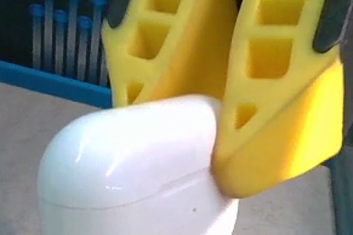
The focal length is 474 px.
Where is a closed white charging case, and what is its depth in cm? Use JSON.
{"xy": [133, 208], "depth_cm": 8.9}
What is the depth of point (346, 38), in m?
0.102
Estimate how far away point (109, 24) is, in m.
0.125
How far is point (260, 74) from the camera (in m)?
0.112
